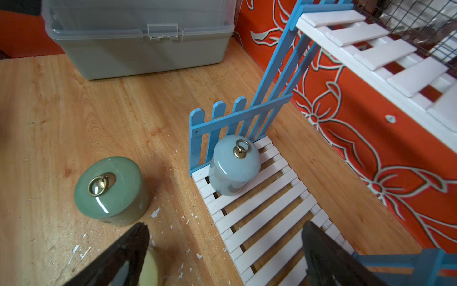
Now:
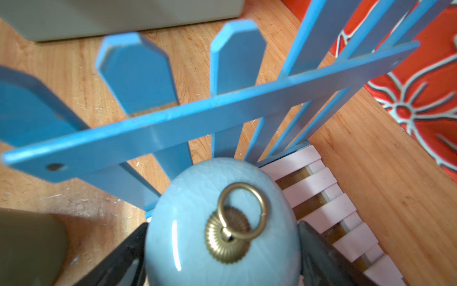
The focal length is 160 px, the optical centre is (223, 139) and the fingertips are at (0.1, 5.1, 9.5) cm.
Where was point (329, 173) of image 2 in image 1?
[275, 149]
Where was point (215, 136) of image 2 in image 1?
[229, 127]
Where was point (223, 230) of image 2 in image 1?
[238, 149]
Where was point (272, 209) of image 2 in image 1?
[251, 147]
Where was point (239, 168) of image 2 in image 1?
[239, 136]
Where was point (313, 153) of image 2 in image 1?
[268, 140]
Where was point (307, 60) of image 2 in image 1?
[257, 103]
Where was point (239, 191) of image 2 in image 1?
[241, 142]
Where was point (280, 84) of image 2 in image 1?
[250, 109]
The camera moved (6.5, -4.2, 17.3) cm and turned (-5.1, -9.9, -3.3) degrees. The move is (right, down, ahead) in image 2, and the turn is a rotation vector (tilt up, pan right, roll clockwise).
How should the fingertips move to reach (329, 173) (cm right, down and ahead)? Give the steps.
In image 1: (275, 149)
Lens distortion: small
With the camera's turn undone = (275, 149) rotated by (5.1, 9.9, 3.3) degrees = (307, 139)
Shift in y = 139 - 173 = -34 px
Pixels from centre = 139 - 139 = 0 px
Depth = (focal length * move down - pixels from centre * move ahead) / shift = (160 * (-4.2) - 0 * 17.3) / (-34) = (-672 - 0) / (-34) = -672 / (-34) = 19.8 cm
Right of the camera ~ 13.1 cm
Down from the camera ~ 3.9 cm
From the fingertips = (right, down, depth) - fingertips = (13.1, 3.9, 19.8) - (0.1, 5.1, 9.5) = (13.0, -1.2, 10.3) cm
Between the fingers? no
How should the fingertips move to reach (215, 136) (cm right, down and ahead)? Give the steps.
In image 1: (229, 127)
Lens distortion: small
With the camera's turn undone = (229, 127) rotated by (5.1, 9.9, 3.3) degrees = (259, 113)
Shift in x = 259 - 215 = 44 px
Pixels from centre = 259 - 223 = 36 px
Depth = (focal length * move right - pixels from centre * move ahead) / shift = (160 * 6.5 - 36 * 17.3) / 44 = (1040 - 622.8) / 44 = 417.2 / 44 = 9.5 cm
Right of the camera = (x - centre x) * depth / focal length = (215 - 223) * 9.5 / 160 = -0.5 cm
Down from the camera = (y - centre y) * depth / focal length = (136 - 139) * 9.5 / 160 = -0.2 cm
From the fingertips = (right, down, depth) - fingertips = (-0.5, -0.2, 9.5) - (0.1, 5.1, 9.5) = (-0.6, -5.3, 0.0) cm
Between the fingers? no
